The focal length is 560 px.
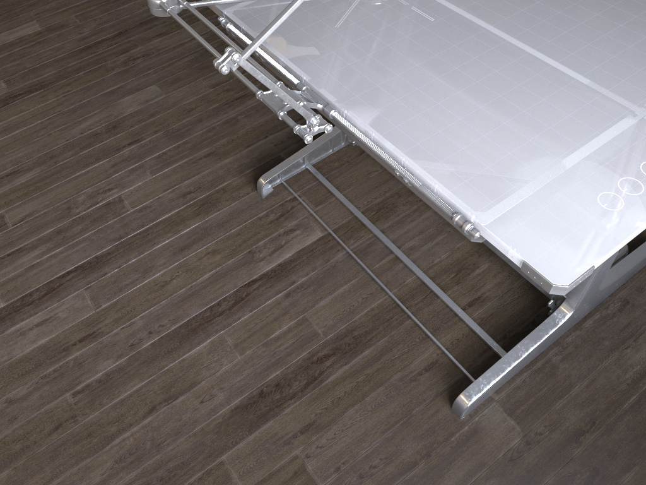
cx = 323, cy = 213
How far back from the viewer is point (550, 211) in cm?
95

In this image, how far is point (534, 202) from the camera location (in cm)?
97

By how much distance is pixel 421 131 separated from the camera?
1103 millimetres

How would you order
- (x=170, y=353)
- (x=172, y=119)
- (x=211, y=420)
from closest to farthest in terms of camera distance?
1. (x=211, y=420)
2. (x=170, y=353)
3. (x=172, y=119)

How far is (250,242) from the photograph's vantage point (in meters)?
1.96

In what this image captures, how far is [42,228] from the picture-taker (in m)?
2.08

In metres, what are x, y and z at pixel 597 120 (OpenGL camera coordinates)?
(0.54, 0.18, -1.09)

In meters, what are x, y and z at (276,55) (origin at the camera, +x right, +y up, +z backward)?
(-0.11, 0.37, -1.30)

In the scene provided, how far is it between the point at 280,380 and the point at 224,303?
0.33 metres

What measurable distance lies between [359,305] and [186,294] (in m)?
0.57

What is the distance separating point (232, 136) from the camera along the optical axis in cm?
232

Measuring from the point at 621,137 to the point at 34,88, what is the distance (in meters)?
2.54

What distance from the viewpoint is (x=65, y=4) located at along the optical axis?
314 centimetres

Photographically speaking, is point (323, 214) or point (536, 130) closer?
point (536, 130)

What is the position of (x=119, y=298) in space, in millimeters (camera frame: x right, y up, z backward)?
(-675, -282, -1853)

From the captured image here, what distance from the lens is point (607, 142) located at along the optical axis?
3.45 ft

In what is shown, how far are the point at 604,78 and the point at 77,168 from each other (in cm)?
193

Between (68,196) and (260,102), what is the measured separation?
0.87 meters

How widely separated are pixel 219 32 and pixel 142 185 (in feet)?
3.38

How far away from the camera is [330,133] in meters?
2.11

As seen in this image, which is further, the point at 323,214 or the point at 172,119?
the point at 172,119

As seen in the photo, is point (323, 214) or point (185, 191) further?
point (185, 191)

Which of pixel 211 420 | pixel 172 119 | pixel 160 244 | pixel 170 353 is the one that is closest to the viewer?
pixel 211 420
